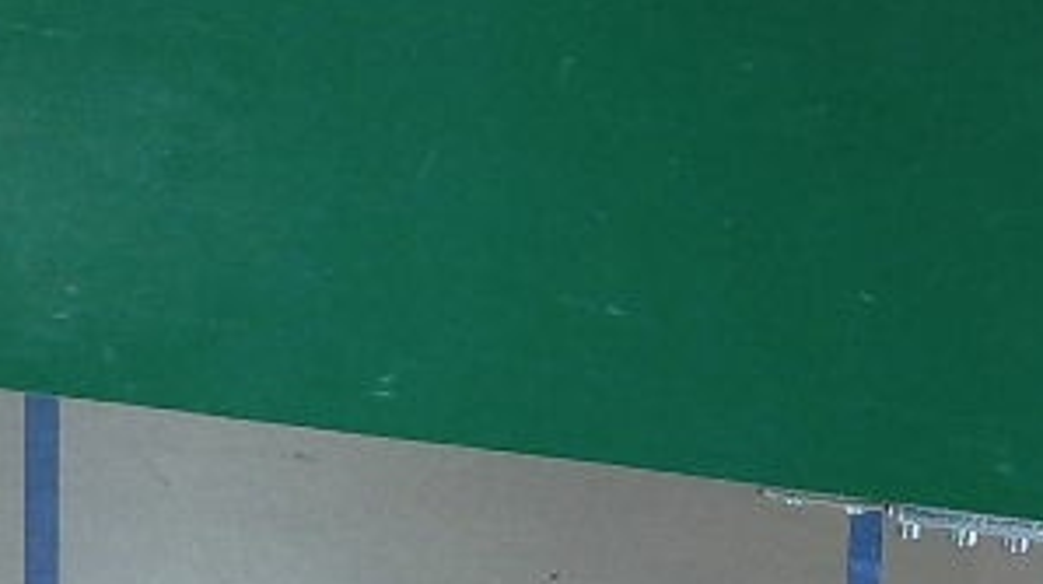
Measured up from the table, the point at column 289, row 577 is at 0 mm.
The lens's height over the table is 478 mm.
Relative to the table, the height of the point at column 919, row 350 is 70 mm.
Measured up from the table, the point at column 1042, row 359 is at 70 mm.
